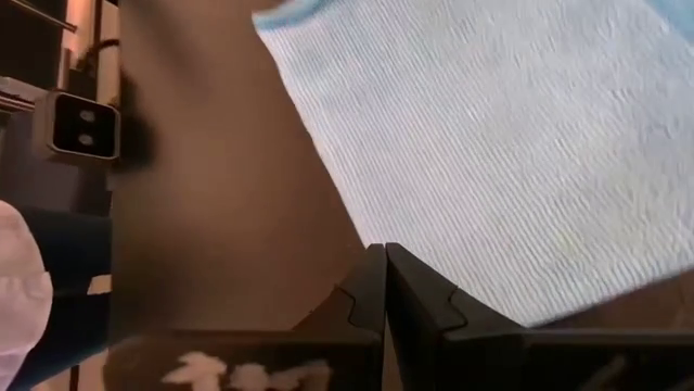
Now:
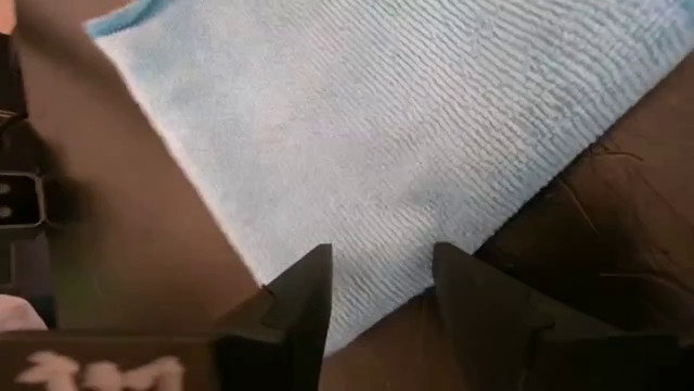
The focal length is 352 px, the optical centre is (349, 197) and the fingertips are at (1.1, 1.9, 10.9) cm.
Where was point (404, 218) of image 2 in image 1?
[532, 268]
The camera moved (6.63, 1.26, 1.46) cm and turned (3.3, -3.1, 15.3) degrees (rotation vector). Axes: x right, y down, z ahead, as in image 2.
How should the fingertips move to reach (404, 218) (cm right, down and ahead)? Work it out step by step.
In image 1: (532, 268)
Lens distortion: small
Corrected for the turn = (532, 268) rotated by (-3.3, 3.1, -15.3) degrees = (574, 236)
Parallax in x = 574 - 404 = 170 px
Pixels from centre = 574 - 349 = 225 px
Depth = (focal length * move right - pixels from centre * move ahead) / parallax = (352 * 6.63 - 225 * 1.46) / 170 = (2333.76 - 328.5) / 170 = 2005.26 / 170 = 11.8 cm
Right of the camera = (x - centre x) * depth / focal length = (404 - 349) * 11.8 / 352 = 1.8 cm
Down from the camera = (y - centre y) * depth / focal length = (218 - 197) * 11.8 / 352 = 0.7 cm
Offset = (right, down, depth) - fingertips = (1.8, 0.7, 11.8) - (1.1, 1.9, 10.9) = (0.7, -1.2, 0.9) cm
Would closing now pinch that exact spot? maybe
